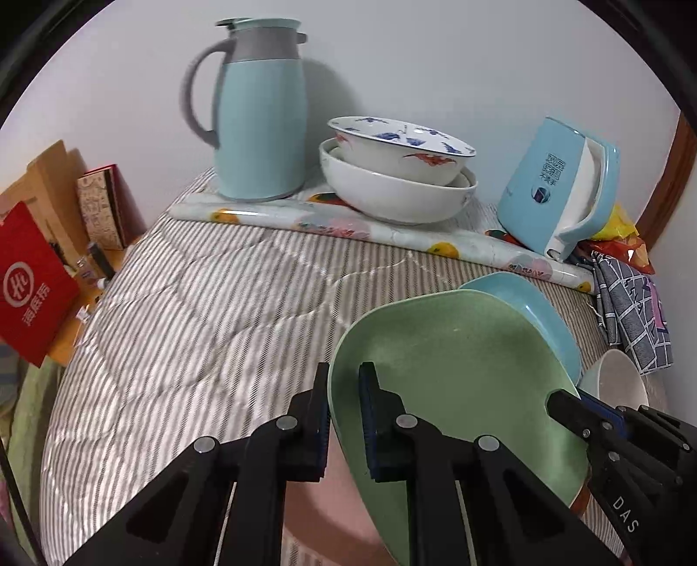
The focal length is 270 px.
- distance camera to the striped quilt near (196, 304) (meters): 0.217
- Euclidean the striped quilt near (196, 304)–pixel (194, 367) (meters): 0.062
- more distant: pixel (346, 316) or pixel (275, 444): pixel (346, 316)
